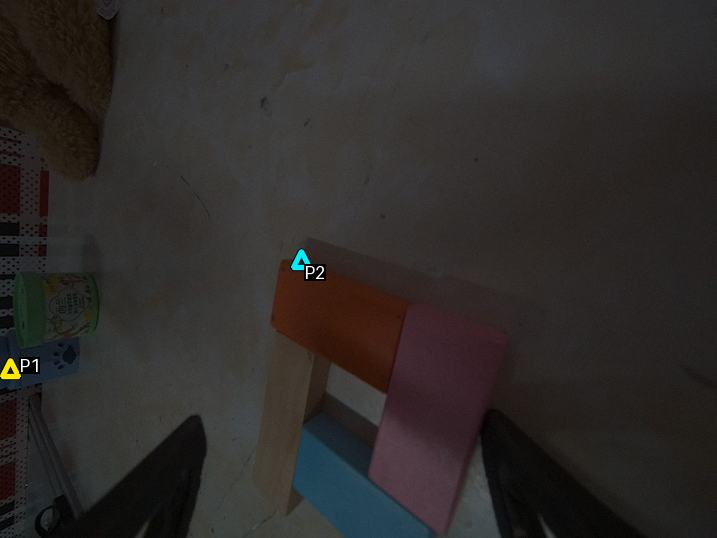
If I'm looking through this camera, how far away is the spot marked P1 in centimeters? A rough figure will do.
29
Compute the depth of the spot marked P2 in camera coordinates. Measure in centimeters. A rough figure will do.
14
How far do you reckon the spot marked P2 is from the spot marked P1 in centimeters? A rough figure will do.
38
